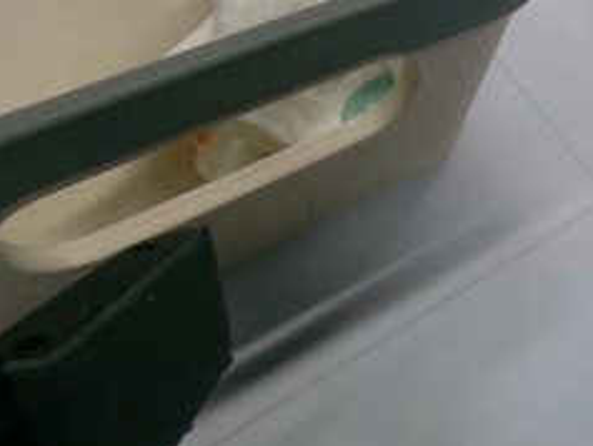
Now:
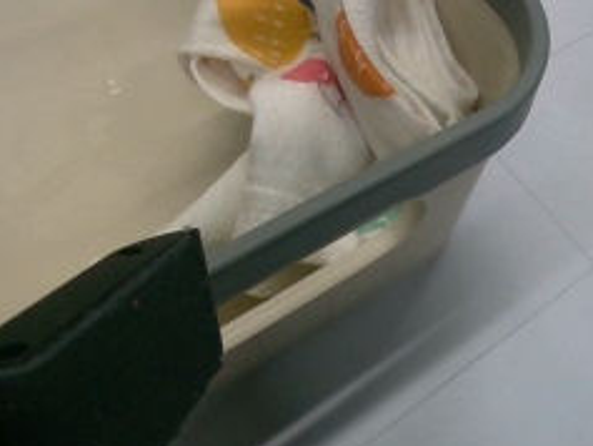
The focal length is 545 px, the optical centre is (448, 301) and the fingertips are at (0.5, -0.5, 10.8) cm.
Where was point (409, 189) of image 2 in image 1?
[394, 40]
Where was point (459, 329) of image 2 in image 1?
[455, 250]
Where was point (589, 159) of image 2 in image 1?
out of view
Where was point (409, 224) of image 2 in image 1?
[401, 100]
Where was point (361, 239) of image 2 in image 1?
[345, 119]
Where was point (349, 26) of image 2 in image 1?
out of view
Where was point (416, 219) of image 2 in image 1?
[409, 95]
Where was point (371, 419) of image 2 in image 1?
[349, 338]
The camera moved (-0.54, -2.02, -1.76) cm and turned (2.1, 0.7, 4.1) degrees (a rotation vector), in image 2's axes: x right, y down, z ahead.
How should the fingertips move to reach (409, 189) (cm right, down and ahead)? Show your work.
Match in image 1: (394, 40)
Lens distortion: small
Without the rotation = (394, 40) rotated by (-2.1, -0.7, -4.1) degrees = (371, 68)
Disparity in y = 68 - 189 = -121 px
Pixels from centre = 68 - 301 = -233 px
Depth = (focal length * move down - pixels from centre * move ahead) / disparity = (545 * (-2.02) - (-233) * (-1.76)) / (-121) = (-1100.9 - 410.08) / (-121) = -1510.98 / (-121) = 12.5 cm
Right of the camera = (x - centre x) * depth / focal length = (409 - 448) * 12.5 / 545 = -0.9 cm
Down from the camera = (y - centre y) * depth / focal length = (189 - 301) * 12.5 / 545 = -2.6 cm
From the fingertips = (right, down, depth) - fingertips = (-0.9, -2.6, 12.5) - (0.5, -0.5, 10.8) = (-1.4, -2.1, 1.7) cm
Between the fingers? no
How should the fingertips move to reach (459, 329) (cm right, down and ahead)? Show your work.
Match in image 1: (455, 250)
Lens distortion: small
Without the rotation = (455, 250) rotated by (-2.1, -0.7, -4.1) degrees = (445, 270)
Disparity in y = 270 - 329 = -59 px
Pixels from centre = 270 - 301 = -31 px
Depth = (focal length * move down - pixels from centre * move ahead) / disparity = (545 * (-2.02) - (-31) * (-1.76)) / (-59) = (-1100.9 - 54.56) / (-59) = -1155.46 / (-59) = 19.6 cm
Right of the camera = (x - centre x) * depth / focal length = (459 - 448) * 19.6 / 545 = 0.4 cm
Down from the camera = (y - centre y) * depth / focal length = (329 - 301) * 19.6 / 545 = 1.0 cm
From the fingertips = (right, down, depth) - fingertips = (0.4, 1.0, 19.6) - (0.5, -0.5, 10.8) = (-0.1, 1.5, 8.8) cm
Between the fingers? no
